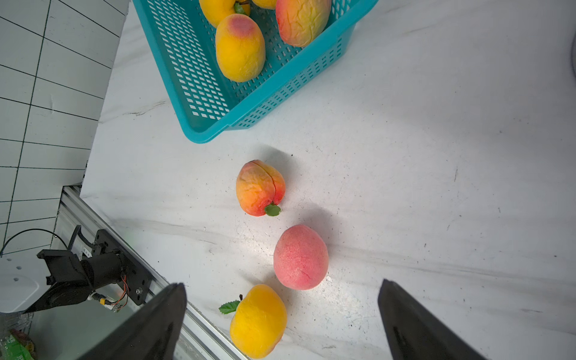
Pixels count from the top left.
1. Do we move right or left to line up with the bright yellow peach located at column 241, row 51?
Left, as far as I can tell.
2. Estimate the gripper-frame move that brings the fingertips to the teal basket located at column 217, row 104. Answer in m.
Shift 0.105 m to the left, 0.045 m up and 0.276 m forward.
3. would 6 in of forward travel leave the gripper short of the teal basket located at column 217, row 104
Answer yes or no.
yes
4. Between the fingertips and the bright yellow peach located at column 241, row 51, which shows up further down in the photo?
In the photo, the fingertips appear further down.
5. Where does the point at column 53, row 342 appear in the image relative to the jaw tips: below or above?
In the image, the point at column 53, row 342 is below the jaw tips.
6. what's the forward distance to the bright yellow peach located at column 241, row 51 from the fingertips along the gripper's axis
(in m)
About 0.256 m.
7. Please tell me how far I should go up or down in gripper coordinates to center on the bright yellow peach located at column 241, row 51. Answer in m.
It's 0.111 m up in the gripper's frame.
